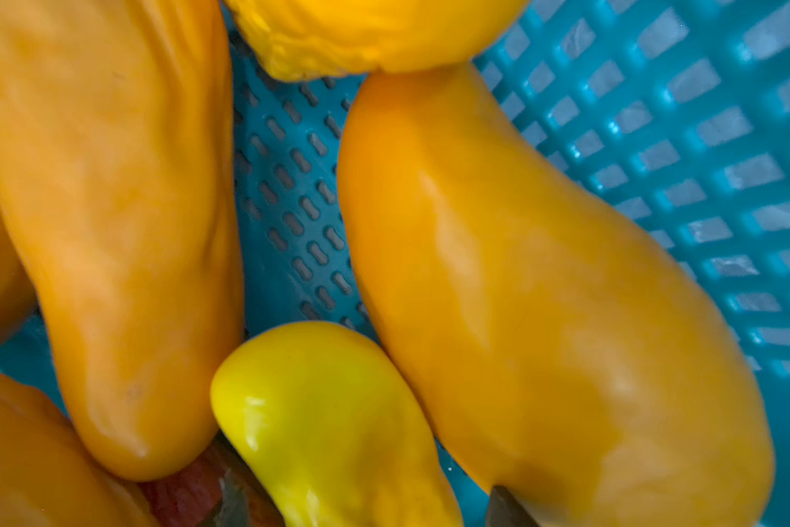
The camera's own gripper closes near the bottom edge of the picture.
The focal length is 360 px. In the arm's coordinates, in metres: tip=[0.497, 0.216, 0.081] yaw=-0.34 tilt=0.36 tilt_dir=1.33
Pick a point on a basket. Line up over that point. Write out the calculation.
Basket: at (704, 106)
Spot straight below the gripper: (370, 506)
Error right in the picture ≈ 0.066 m
Error up in the picture ≈ 0.089 m
Picture right, in the arm's axes = (cos(yaw), sin(yaw)) = (cos(-0.34), sin(-0.34)) = (0.943, -0.333)
Picture up, in the arm's axes = (-sin(yaw), cos(yaw)) = (0.333, 0.943)
Move = error right · picture right + error up · picture up = 0.066 · (0.943, -0.333) + 0.089 · (0.333, 0.943) = (0.092, 0.062) m
Goal = tip + move = (0.497, 0.216) + (0.092, 0.062) = (0.589, 0.278) m
Length of the move = √(0.092² + 0.062²) = 0.111 m
Lined up already (within 0.02 m)? 0.111 ≥ 0.02, so no
